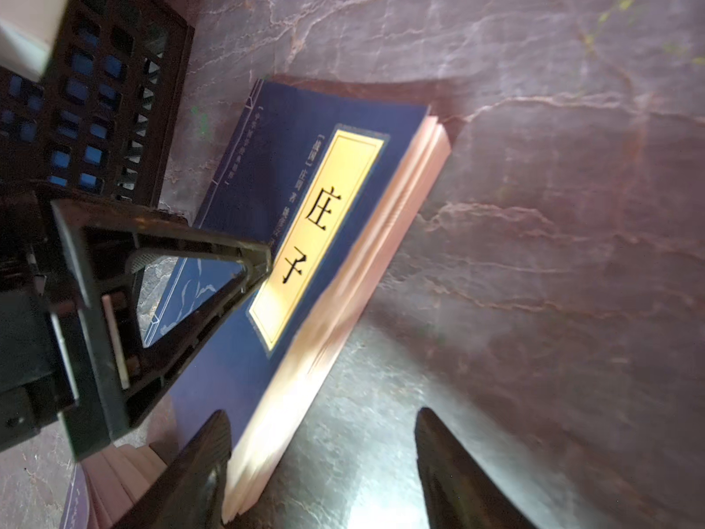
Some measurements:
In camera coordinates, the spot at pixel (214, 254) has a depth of 127 millimeters.
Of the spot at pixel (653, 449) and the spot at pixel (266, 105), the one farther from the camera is the spot at pixel (266, 105).
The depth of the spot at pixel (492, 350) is 116 millimeters.
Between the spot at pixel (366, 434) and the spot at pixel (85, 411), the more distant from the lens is the spot at pixel (366, 434).
